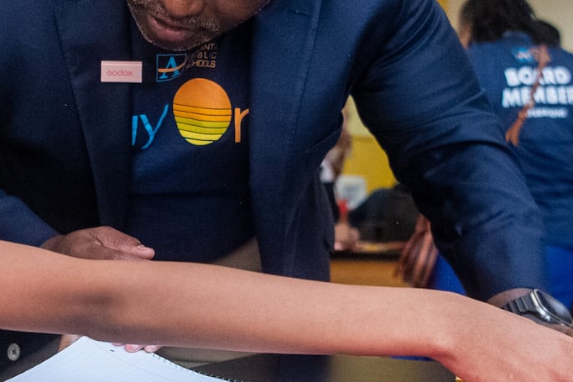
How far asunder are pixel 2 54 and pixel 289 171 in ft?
1.25

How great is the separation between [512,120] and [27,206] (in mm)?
2170

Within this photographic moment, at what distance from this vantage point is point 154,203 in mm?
1440

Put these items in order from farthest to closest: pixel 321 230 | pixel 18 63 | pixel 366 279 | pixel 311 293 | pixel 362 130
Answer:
pixel 362 130, pixel 366 279, pixel 321 230, pixel 18 63, pixel 311 293

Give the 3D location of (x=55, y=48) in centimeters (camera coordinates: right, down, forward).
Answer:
(-28, -18, 135)

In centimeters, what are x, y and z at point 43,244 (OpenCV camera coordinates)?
(-27, 6, 124)

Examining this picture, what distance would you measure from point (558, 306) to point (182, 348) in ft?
1.57

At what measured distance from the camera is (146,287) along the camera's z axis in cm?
81

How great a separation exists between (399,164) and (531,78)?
6.31ft

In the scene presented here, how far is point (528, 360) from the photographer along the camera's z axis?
2.73 ft

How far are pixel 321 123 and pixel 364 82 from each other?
11cm

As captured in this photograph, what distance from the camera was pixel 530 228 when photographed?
1.32 m

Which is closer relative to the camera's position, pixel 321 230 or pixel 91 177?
pixel 91 177

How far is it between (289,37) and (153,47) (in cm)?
17

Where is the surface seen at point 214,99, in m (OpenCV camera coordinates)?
(-0.09, -0.11, 1.38)

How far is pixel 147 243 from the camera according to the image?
1.46 metres

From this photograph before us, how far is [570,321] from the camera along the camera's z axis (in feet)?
3.99

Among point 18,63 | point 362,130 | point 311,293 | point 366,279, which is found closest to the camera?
point 311,293

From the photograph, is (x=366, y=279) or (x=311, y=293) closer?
(x=311, y=293)

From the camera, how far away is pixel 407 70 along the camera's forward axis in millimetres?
1437

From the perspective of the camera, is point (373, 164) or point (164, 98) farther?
point (373, 164)

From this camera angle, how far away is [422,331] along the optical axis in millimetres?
820

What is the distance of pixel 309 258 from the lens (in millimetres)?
1610
